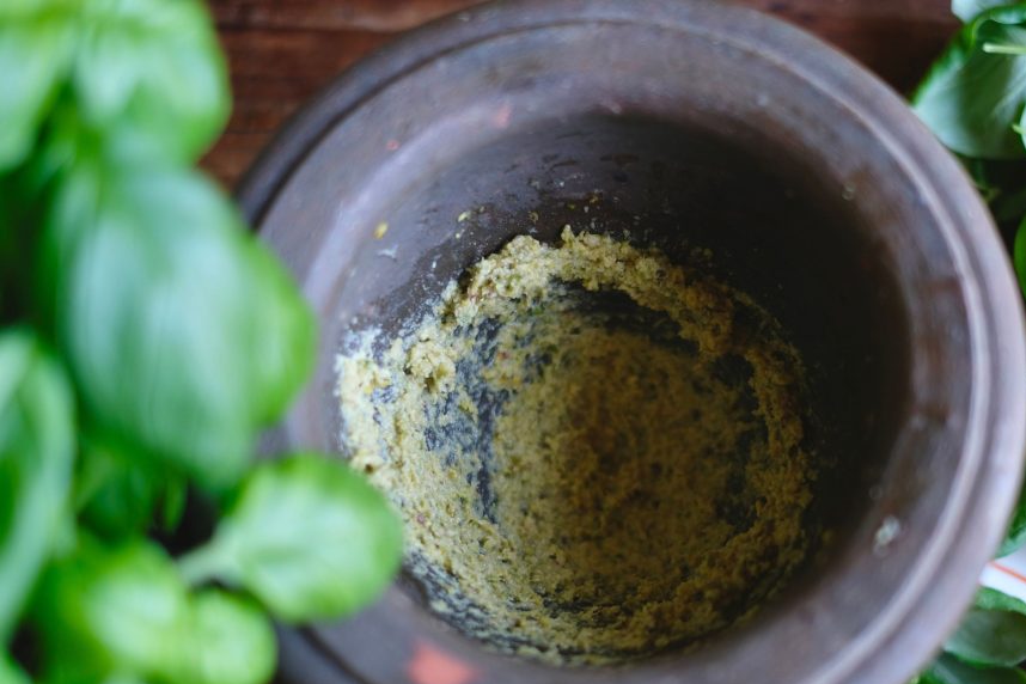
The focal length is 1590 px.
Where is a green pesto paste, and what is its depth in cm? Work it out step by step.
Position in the image: (588, 449)
Opposite edges: (339, 371), (805, 514)
Size in the image = sqrt((805 - 339)**2 + (514 - 371)**2) = 487 px
Physical size ~ 11.3 cm
Distance from the camera = focal length * physical size / size in the image = 1590 * 11.3 / 487 = 36.9 cm
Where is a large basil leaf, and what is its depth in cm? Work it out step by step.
Position in the image: (170, 313)
Opposite edges: (83, 157), (249, 456)
Size in the image = sqrt((249 - 83)**2 + (456 - 157)**2) = 342 px
Physical size ~ 5.4 cm
Distance from the camera = focal length * physical size / size in the image = 1590 * 5.4 / 342 = 25.1 cm
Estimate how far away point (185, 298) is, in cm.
25.0
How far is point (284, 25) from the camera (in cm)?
45.4
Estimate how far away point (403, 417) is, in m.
0.353
